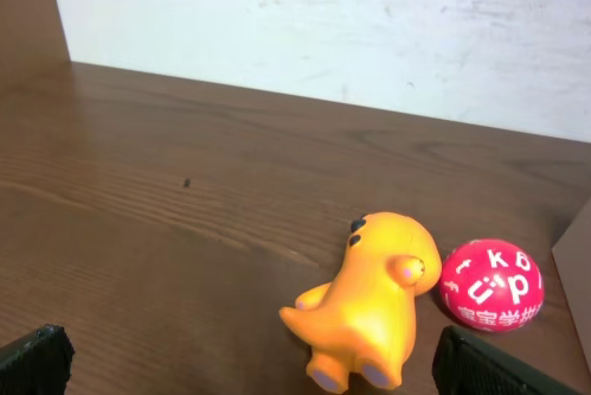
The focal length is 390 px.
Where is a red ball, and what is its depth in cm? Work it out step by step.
Position in the image: (492, 279)
Edges: (492, 240), (492, 330)
Apparent size = 330 - 240 = 90 px
Actual size ≈ 6.0 cm
Distance from the camera = focal length × actual size / apparent size = 390 × 6.0 / 90 = 26.0 cm
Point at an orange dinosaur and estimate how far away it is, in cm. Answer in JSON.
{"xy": [352, 318], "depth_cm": 21.0}
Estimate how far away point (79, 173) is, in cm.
41.8
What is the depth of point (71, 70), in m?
0.658
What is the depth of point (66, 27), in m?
0.663
